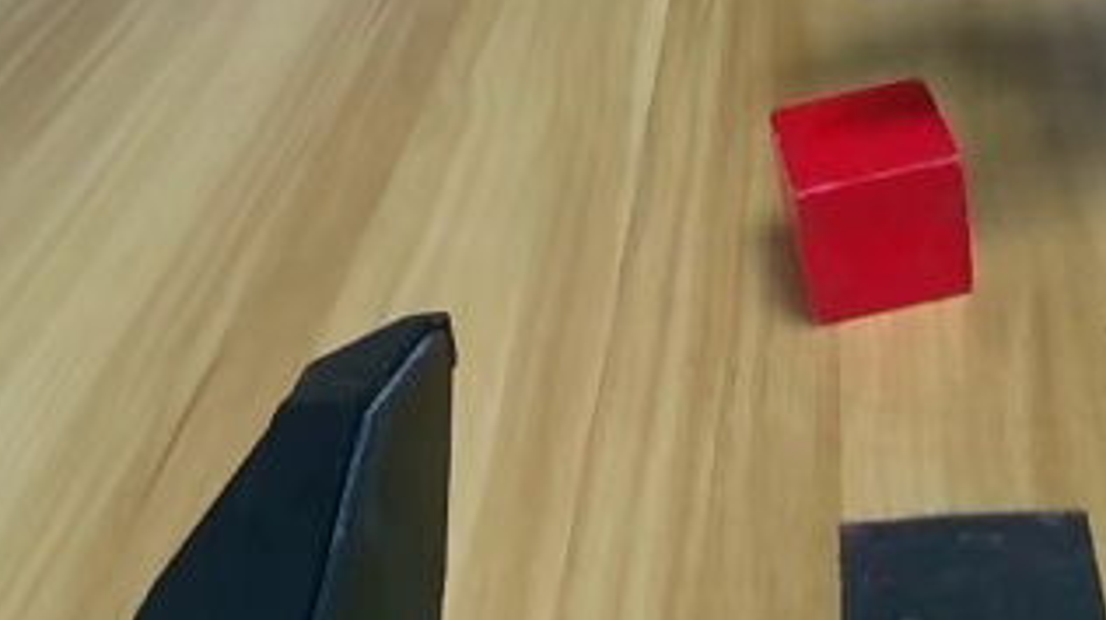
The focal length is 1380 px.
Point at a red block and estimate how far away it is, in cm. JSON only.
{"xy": [869, 159], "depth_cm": 31.8}
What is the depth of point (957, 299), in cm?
33.0
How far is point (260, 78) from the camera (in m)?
0.478
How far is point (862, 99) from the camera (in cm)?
34.2
